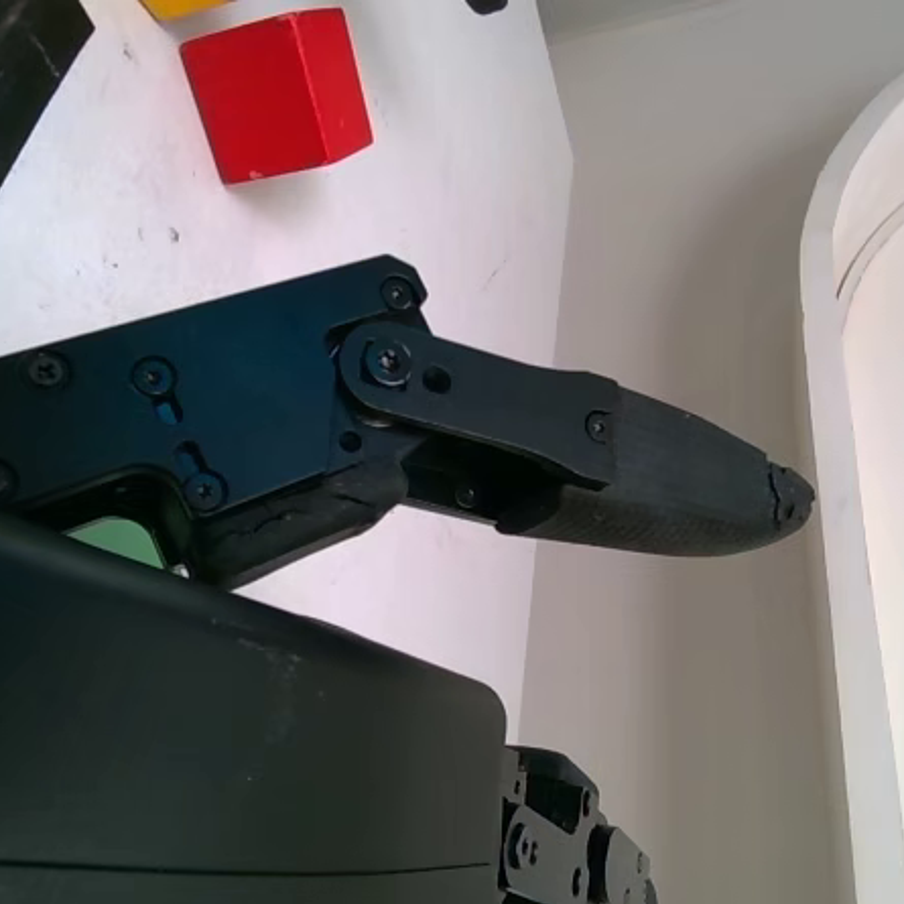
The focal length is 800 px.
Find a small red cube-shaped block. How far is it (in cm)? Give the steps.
Position in the image: (275, 82)
Opposite edges: (202, 116), (357, 75)
Size in the image = sqrt((357 - 202)^2 + (116 - 75)^2) = 160 px
Actual size: about 6.0 cm
Distance from the camera = focal length * actual size / size in the image = 800 * 6.0 / 160 = 30.0 cm
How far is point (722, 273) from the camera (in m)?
0.896
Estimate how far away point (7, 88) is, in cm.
21.3
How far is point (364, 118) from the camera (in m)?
0.312
